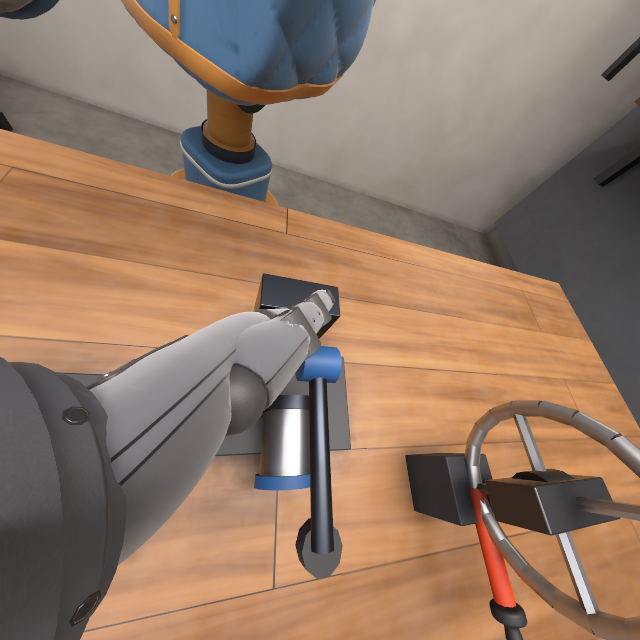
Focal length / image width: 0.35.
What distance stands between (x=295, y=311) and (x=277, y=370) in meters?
0.034

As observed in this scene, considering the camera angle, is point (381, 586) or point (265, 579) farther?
point (381, 586)

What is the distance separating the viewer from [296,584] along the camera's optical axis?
0.297 meters

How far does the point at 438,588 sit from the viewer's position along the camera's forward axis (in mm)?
346

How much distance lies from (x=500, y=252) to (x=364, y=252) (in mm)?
2485

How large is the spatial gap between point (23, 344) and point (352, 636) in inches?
20.92

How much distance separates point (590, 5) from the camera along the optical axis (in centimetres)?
122.3

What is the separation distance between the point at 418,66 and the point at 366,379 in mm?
1874

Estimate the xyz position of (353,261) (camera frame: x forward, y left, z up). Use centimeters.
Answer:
(57.3, -7.7, 13.5)

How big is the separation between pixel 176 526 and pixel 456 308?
2.202 feet

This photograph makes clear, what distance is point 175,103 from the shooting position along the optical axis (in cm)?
151.6

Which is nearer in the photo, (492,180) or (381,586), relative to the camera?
(381,586)

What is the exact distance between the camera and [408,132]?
66.97 inches

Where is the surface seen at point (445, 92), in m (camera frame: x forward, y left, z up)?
(1.511, -0.766, 1.388)

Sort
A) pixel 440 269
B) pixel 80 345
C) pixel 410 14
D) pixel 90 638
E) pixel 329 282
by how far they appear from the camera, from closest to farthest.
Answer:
1. pixel 90 638
2. pixel 80 345
3. pixel 329 282
4. pixel 440 269
5. pixel 410 14

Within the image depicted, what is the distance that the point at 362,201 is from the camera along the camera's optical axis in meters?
2.056

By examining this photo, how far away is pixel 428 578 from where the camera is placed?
13.68 inches

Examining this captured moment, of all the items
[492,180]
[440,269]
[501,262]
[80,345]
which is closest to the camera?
[80,345]

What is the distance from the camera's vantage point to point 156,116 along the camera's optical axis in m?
1.572

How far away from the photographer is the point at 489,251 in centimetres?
244.1

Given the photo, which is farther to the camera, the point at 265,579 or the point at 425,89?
the point at 425,89

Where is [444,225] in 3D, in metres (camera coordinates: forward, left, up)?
(2.355, -1.184, 0.898)

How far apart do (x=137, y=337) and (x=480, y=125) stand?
231.7cm
